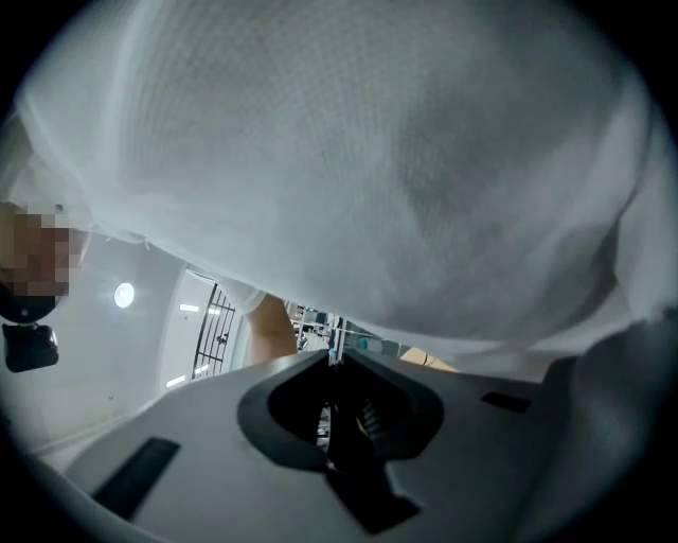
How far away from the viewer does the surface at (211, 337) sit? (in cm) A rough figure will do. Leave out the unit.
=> 351
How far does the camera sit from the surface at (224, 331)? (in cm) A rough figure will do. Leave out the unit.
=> 367
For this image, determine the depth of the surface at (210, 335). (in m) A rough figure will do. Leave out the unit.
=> 3.52
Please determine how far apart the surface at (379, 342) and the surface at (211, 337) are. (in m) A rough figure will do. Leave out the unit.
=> 4.30
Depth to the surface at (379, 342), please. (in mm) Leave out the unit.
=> 2267
